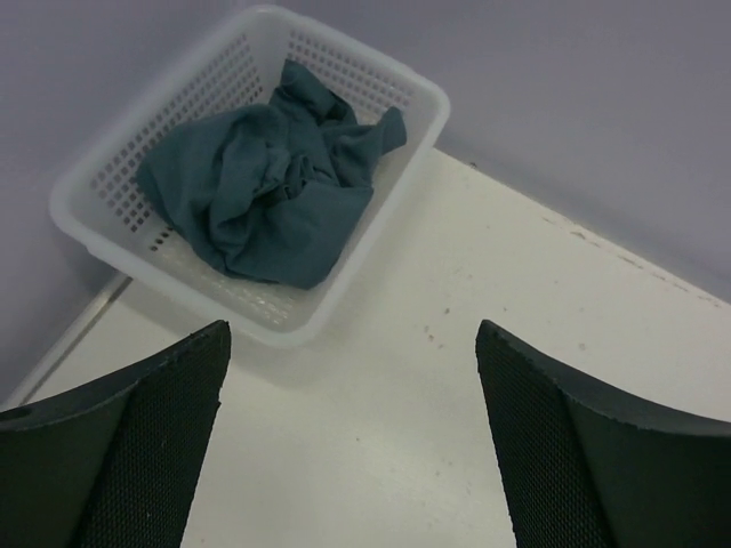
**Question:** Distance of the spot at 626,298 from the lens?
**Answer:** 54.8 cm

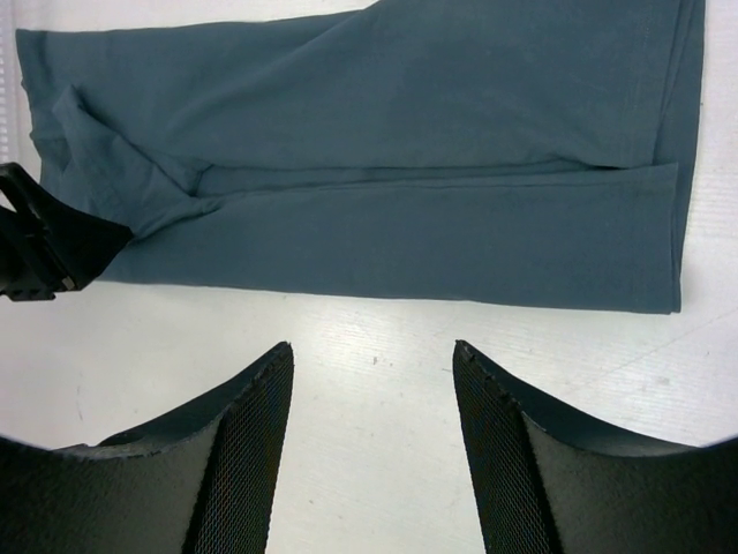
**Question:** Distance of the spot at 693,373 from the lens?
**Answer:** 30.2 cm

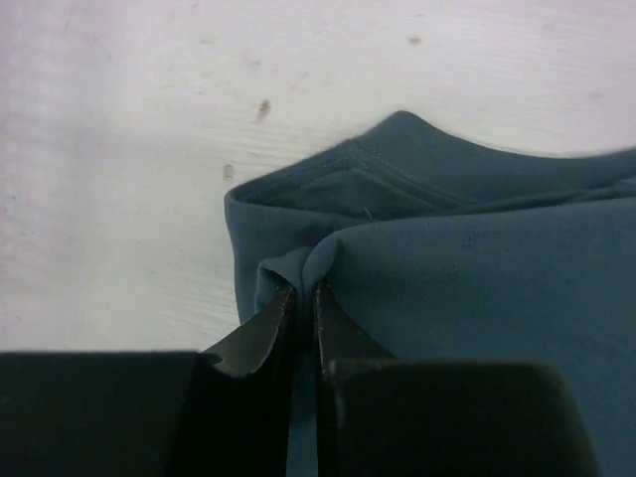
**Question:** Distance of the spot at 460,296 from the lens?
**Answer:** 16.3 cm

